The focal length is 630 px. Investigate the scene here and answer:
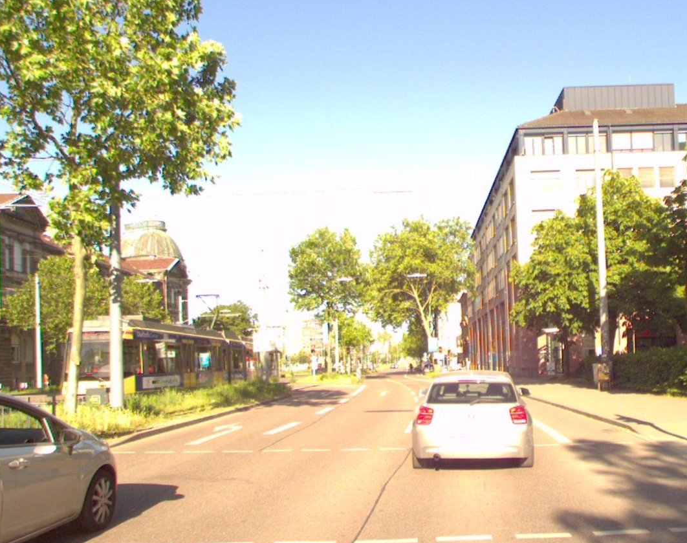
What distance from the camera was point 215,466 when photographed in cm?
1041

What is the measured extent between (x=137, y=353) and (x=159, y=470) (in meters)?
15.2

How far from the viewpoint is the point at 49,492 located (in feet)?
17.7

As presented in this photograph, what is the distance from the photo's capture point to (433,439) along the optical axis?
8.10 m

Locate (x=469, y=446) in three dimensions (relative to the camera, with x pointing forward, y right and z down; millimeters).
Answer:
(7976, 1697, 2278)

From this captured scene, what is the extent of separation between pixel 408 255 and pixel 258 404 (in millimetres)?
47982

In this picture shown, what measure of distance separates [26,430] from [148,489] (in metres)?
3.24

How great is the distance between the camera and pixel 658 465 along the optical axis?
833 centimetres

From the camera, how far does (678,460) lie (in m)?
8.54

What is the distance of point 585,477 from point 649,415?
8012 millimetres

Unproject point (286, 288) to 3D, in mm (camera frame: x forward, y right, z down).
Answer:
(58219, -4486, 1614)

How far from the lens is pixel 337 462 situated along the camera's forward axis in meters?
10.1

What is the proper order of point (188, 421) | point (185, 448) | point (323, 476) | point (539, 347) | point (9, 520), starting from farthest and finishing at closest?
point (539, 347), point (188, 421), point (185, 448), point (323, 476), point (9, 520)

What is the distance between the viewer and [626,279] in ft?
91.9

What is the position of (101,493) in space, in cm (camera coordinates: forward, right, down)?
(626, -221, 209)

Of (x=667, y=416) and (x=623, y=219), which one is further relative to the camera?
(x=623, y=219)

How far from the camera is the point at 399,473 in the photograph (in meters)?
8.70

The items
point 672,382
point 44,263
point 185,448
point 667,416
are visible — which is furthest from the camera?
point 44,263

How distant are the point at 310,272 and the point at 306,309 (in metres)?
3.13

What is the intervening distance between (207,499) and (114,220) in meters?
11.4

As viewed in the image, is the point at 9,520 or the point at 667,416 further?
the point at 667,416

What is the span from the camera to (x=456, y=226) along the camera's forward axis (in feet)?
250
